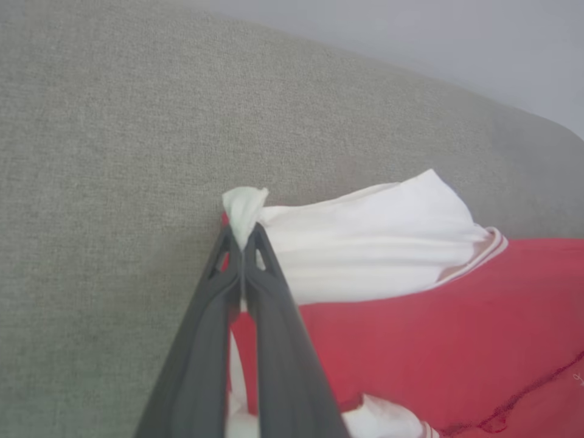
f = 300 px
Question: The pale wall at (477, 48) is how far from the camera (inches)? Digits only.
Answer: 21

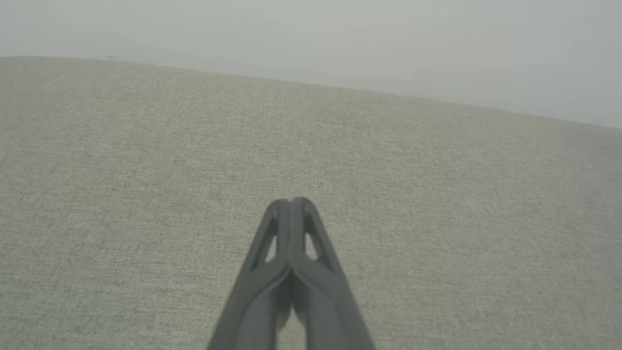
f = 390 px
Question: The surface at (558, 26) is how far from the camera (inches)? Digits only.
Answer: 23

